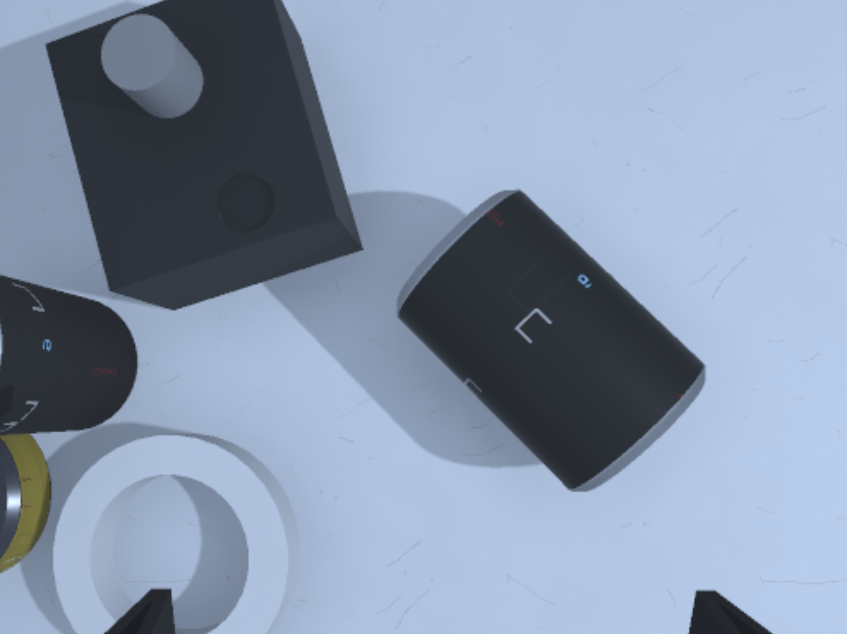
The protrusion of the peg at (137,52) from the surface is 30 mm.
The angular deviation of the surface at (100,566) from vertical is 0 degrees.
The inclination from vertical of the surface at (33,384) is 0 degrees.
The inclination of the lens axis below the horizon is 82 degrees.
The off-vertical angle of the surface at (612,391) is 90 degrees.
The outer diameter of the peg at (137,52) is 29 mm.
